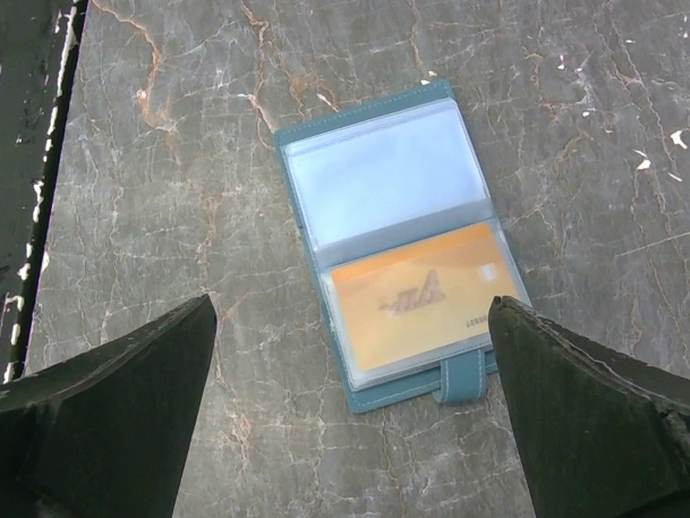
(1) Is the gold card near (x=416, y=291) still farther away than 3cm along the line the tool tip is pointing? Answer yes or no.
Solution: Yes.
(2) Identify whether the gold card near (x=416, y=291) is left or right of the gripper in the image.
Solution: Right.
